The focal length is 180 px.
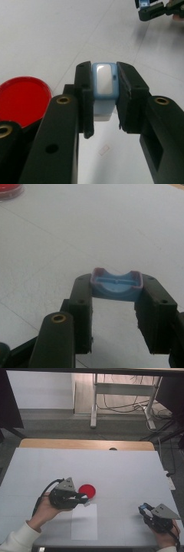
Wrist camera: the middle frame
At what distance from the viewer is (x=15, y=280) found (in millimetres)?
157

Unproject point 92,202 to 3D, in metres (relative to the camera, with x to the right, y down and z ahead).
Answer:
(0.000, -0.107, 0.268)

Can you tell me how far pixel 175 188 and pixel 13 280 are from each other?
0.360m

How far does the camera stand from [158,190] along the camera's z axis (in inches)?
13.48

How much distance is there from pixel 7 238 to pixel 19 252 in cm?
2.5

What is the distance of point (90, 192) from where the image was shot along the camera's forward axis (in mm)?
289

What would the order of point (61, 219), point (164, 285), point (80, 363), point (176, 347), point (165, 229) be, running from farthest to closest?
point (165, 229), point (61, 219), point (164, 285), point (80, 363), point (176, 347)

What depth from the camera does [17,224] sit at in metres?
0.210

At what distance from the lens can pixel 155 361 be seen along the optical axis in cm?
12.8

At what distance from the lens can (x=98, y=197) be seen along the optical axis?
0.282 m

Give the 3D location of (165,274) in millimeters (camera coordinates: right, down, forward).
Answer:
(78, -2, 191)

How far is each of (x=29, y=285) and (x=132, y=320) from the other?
91 mm

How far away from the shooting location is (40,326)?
5.24 inches

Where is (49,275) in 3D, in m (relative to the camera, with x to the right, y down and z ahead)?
(-0.039, -0.001, 0.167)

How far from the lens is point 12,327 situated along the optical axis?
130mm

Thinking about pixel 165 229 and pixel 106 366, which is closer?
pixel 106 366

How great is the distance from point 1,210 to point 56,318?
0.681ft

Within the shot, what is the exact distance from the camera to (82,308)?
6.4 centimetres

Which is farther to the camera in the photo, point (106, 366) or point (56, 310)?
point (56, 310)

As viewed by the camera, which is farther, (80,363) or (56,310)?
(56,310)

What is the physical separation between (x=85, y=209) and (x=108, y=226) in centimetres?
4.6

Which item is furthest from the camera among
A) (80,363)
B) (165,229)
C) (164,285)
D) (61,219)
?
(165,229)
